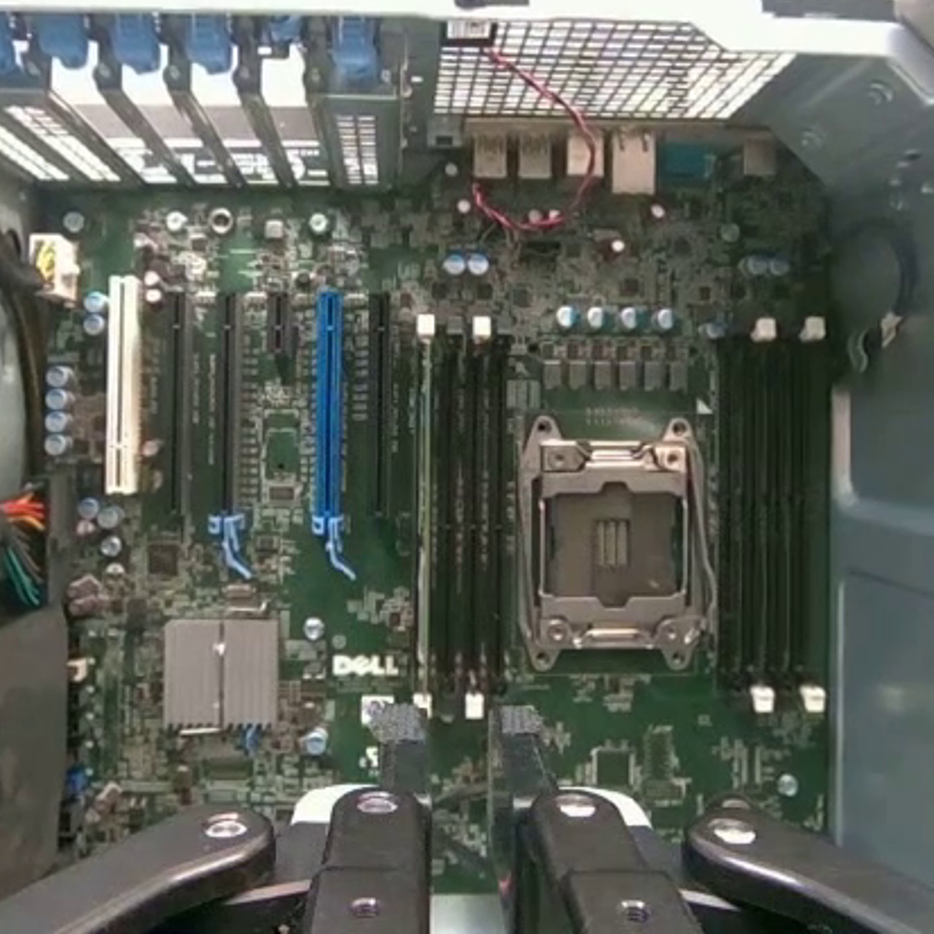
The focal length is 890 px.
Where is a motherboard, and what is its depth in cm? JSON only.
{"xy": [408, 446], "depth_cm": 36.4}
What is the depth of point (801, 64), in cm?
27.7
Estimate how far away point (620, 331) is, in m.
0.367
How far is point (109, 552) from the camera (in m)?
0.358
